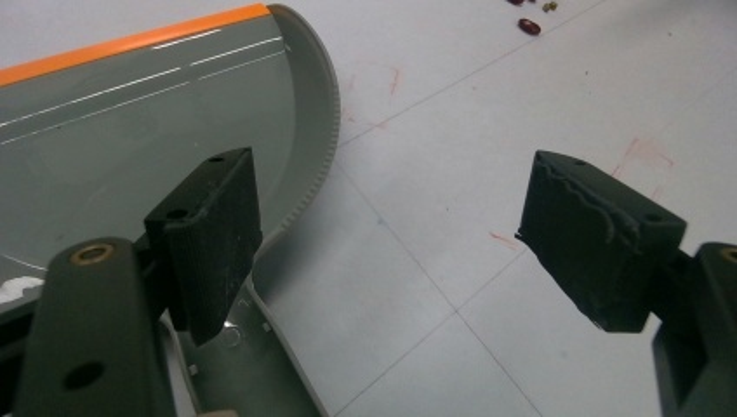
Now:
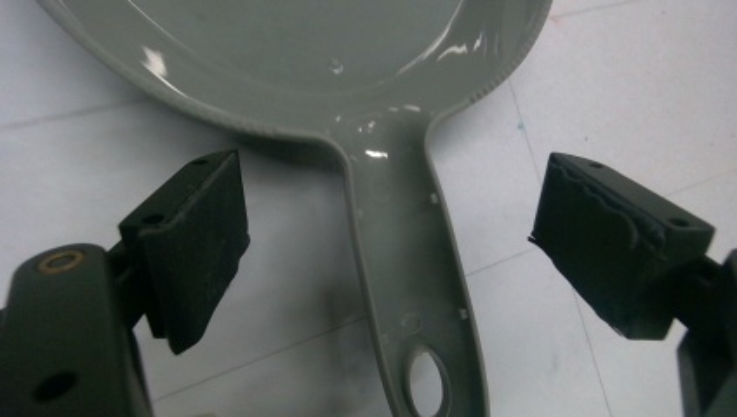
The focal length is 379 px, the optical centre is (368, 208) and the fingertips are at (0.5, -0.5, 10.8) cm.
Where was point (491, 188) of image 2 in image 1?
[369, 287]
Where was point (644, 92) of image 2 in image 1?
[485, 152]
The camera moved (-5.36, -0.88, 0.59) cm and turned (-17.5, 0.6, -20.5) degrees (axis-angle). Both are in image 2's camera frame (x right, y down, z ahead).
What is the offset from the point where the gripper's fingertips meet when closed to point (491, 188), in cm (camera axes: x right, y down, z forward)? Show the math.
In image 1: (369, 287)
Lens distortion: small
Corrected for the turn = (369, 287) rotated by (17.5, -0.6, 20.5) degrees = (358, 167)
Disparity in x = 358 - 491 = -133 px
Pixels from centre = 358 - 368 = -10 px
Depth = (focal length * move right - pixels from centre * move ahead) / disparity = (379 * (-5.36) - (-10) * 0.59) / (-133) = (-2031.44 - (-5.9)) / (-133) = -2025.54 / (-133) = 15.2 cm
Right of the camera = (x - centre x) * depth / focal length = (491 - 368) * 15.2 / 379 = 4.9 cm
Down from the camera = (y - centre y) * depth / focal length = (188 - 208) * 15.2 / 379 = -0.8 cm
Offset = (right, down, depth) - fingertips = (4.9, -0.8, 15.2) - (0.5, -0.5, 10.8) = (4.4, -0.3, 4.4) cm
Between the fingers? no
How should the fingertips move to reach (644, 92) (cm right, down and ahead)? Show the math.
In image 1: (485, 152)
Lens distortion: small
Corrected for the turn = (485, 152) rotated by (17.5, -0.6, 20.5) degrees = (524, 77)
Disparity in x = 524 - 644 = -120 px
Pixels from centre = 524 - 368 = 156 px
Depth = (focal length * move right - pixels from centre * move ahead) / disparity = (379 * (-5.36) - 156 * 0.59) / (-120) = (-2031.44 - 92.04) / (-120) = -2123.48 / (-120) = 17.7 cm
Right of the camera = (x - centre x) * depth / focal length = (644 - 368) * 17.7 / 379 = 12.9 cm
Down from the camera = (y - centre y) * depth / focal length = (92 - 208) * 17.7 / 379 = -5.4 cm
Offset = (right, down, depth) - fingertips = (12.9, -5.4, 17.7) - (0.5, -0.5, 10.8) = (12.4, -4.9, 6.9) cm
Between the fingers? no
